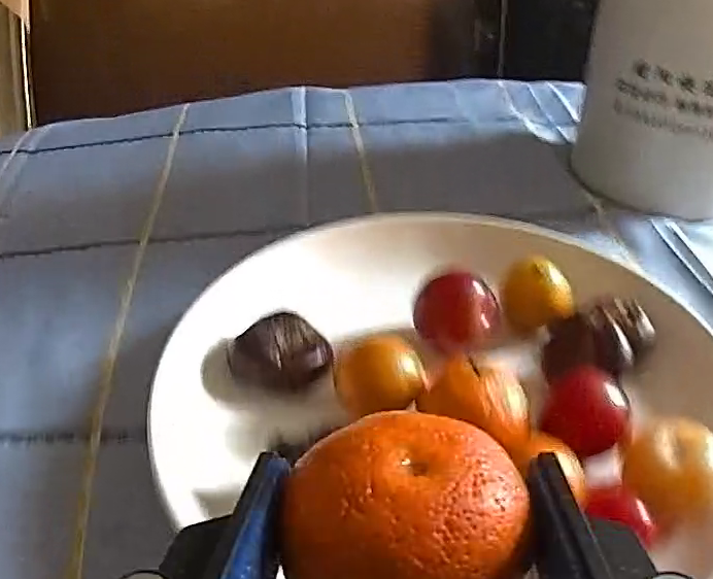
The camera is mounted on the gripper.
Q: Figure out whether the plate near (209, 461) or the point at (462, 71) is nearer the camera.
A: The point at (462, 71) and the plate near (209, 461) differ in depth, and the closer of them is the plate near (209, 461).
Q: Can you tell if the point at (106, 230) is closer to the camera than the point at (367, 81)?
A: Yes
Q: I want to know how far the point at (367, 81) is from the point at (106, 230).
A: The direct distance between the point at (367, 81) and the point at (106, 230) works out to 83.7 cm.
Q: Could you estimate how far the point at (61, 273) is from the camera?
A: The point at (61, 273) sits 37.0 cm from the camera.
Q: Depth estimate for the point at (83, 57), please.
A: From the lens, the point at (83, 57) is about 102.1 cm away.
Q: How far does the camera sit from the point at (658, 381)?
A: From the viewpoint of this photo, the point at (658, 381) is 28.0 cm away.
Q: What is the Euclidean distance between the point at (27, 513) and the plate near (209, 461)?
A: The distance separating the point at (27, 513) and the plate near (209, 461) is roughly 8.9 cm.
